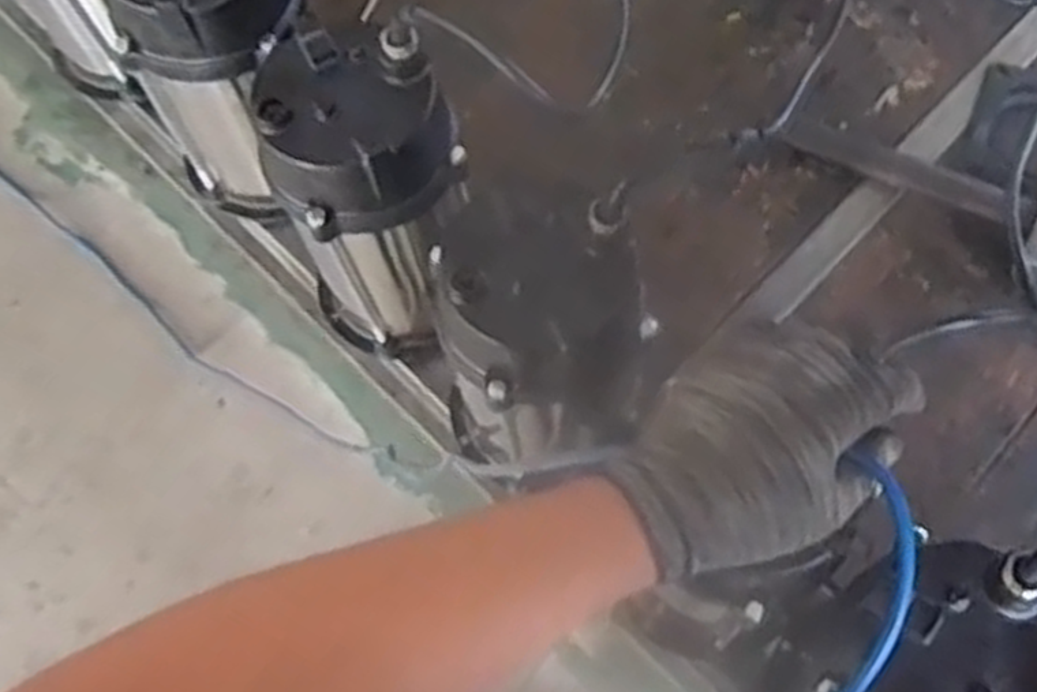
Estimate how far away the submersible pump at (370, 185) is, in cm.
72.4
